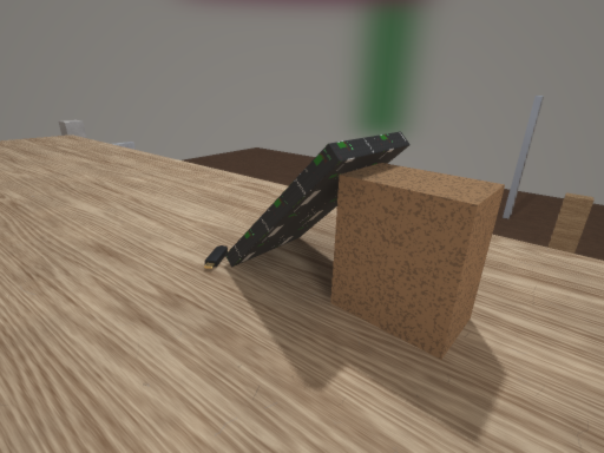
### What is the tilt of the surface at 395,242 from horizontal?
approx. 90°

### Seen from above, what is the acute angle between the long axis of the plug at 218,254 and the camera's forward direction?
approx. 7°

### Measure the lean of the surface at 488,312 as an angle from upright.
approx. 90°

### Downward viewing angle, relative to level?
approx. 23°

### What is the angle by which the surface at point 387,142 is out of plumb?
approx. 45°

